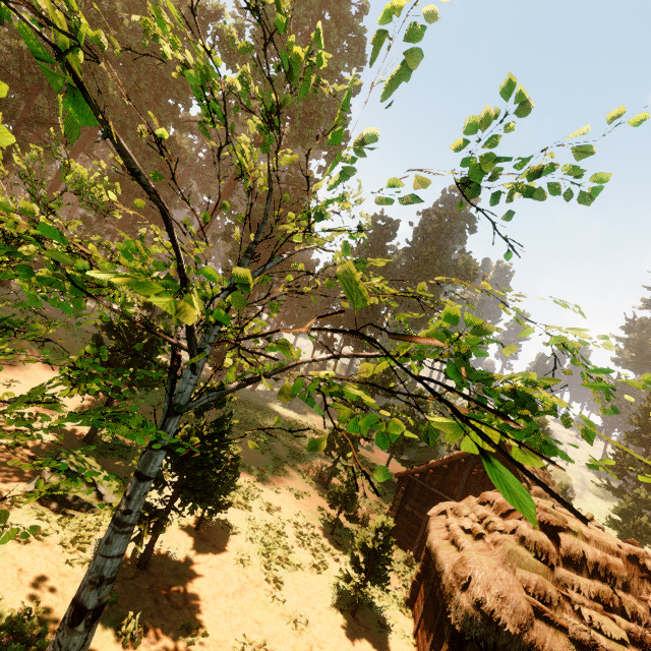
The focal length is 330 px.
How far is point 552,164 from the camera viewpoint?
13.1 ft

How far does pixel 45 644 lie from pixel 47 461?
23.0 feet

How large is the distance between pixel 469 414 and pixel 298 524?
1554 centimetres

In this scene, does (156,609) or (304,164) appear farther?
(304,164)

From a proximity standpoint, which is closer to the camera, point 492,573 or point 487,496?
point 492,573

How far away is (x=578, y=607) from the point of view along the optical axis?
841cm

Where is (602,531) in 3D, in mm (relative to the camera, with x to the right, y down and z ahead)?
(9121, 6778, 10711)

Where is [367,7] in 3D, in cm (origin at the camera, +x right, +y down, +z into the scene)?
(496, -3738, 3828)

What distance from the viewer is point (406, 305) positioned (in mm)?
59719

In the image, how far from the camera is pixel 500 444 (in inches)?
662

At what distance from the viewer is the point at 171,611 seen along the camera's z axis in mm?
9297

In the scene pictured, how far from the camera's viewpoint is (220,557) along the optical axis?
12133 mm

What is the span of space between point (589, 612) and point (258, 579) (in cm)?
1007

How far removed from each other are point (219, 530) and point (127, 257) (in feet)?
43.6

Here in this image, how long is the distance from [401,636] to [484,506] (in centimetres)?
561

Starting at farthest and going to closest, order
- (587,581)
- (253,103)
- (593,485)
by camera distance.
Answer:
1. (593,485)
2. (253,103)
3. (587,581)

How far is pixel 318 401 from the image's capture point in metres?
57.4

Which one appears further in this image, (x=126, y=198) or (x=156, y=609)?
(x=126, y=198)

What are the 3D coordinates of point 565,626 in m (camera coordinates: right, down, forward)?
(5.93, 7.45, 8.06)

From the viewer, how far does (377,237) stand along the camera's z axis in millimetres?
58938

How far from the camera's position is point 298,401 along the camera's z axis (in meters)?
53.9

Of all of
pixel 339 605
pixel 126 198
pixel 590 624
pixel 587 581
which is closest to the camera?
pixel 590 624

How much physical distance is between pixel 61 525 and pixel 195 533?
4.51 metres
